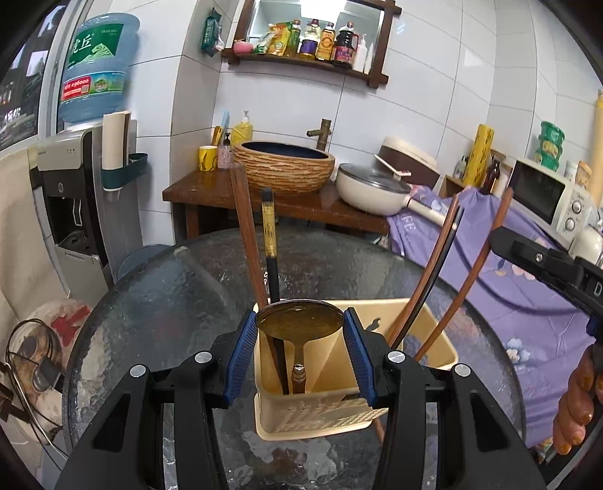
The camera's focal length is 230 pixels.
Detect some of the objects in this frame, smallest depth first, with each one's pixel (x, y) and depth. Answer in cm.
- brown wooden chopstick: [239, 182], 10.6 cm
- beige plastic basket: [331, 404], 12.0 cm
- black chopstick: [268, 212], 13.1 cm
- black chopstick: [430, 283], 17.1 cm
- brown wooden chopstick: [398, 324], 18.3 cm
- white frying pan: [368, 189], 71.3 cm
- yellow cup: [208, 155], 88.2 cm
- yellow soap bottle: [242, 132], 93.3 cm

